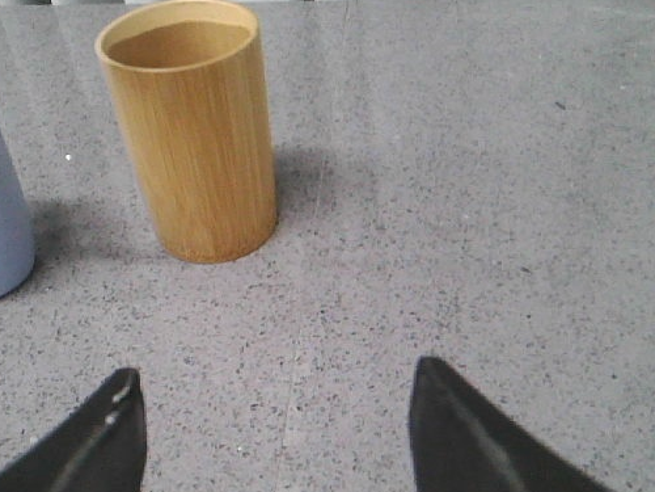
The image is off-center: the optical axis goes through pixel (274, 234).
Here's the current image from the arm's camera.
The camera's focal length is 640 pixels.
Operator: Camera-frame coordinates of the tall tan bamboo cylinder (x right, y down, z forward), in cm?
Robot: (-4.3, -4.8, 31.8)
